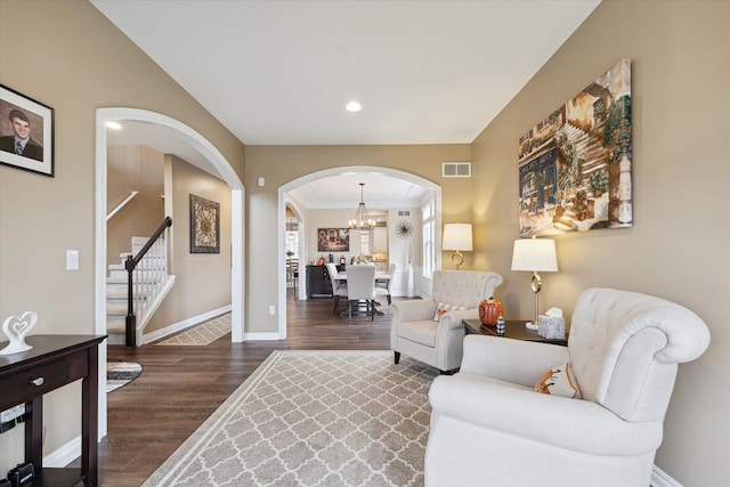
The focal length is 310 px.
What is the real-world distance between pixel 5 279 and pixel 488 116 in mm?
4145

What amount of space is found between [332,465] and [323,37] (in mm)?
2832

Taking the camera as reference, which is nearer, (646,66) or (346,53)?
(646,66)

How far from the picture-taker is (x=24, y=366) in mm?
1265

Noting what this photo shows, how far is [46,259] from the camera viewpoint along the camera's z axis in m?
1.72

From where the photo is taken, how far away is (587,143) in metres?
1.98

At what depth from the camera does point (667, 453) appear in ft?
5.03

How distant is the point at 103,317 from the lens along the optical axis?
2.06m

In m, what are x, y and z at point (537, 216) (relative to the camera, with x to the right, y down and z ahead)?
(1.46, -0.23, 2.62)

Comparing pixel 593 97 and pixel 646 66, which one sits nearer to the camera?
pixel 646 66

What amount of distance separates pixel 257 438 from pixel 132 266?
331 cm

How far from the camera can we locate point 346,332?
186 inches

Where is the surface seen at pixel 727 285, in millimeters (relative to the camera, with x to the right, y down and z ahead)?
(1480, 172, 1271)

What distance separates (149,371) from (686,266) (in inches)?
170

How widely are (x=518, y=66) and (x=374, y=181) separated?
4176 mm

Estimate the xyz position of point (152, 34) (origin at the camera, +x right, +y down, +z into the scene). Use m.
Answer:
(-1.54, -1.51, 2.25)

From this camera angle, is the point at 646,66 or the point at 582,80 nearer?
the point at 646,66

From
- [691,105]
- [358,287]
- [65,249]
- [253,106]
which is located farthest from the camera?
[358,287]

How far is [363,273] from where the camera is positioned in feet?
17.9

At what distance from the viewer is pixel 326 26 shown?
2166 mm

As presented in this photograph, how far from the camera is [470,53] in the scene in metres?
2.45

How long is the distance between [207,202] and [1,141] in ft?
14.5

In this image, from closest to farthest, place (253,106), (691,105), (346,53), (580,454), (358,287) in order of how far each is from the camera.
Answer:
1. (580,454)
2. (691,105)
3. (346,53)
4. (253,106)
5. (358,287)
